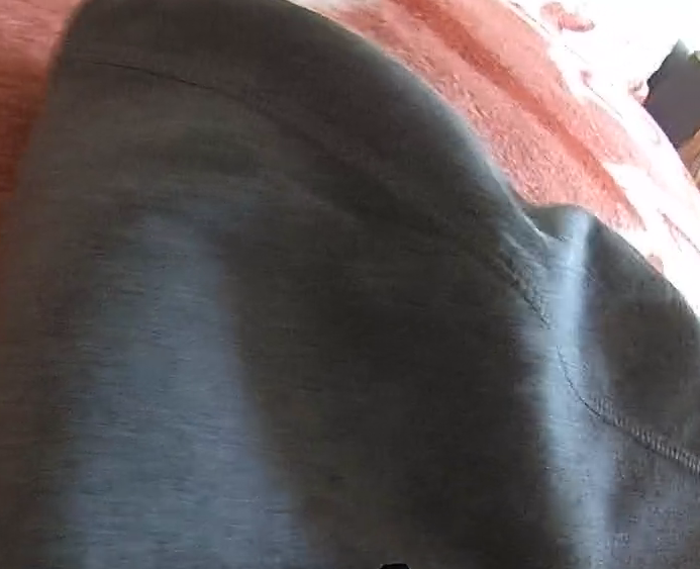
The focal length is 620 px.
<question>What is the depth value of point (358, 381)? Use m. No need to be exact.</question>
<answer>0.13 metres</answer>
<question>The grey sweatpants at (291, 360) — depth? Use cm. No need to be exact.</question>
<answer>12 centimetres</answer>
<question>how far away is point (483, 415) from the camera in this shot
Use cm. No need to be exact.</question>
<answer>13 centimetres</answer>
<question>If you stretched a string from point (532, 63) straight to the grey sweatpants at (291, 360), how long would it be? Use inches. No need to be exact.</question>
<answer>17 inches</answer>
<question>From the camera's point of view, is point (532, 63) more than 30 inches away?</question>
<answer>no</answer>
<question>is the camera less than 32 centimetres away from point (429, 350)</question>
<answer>yes</answer>
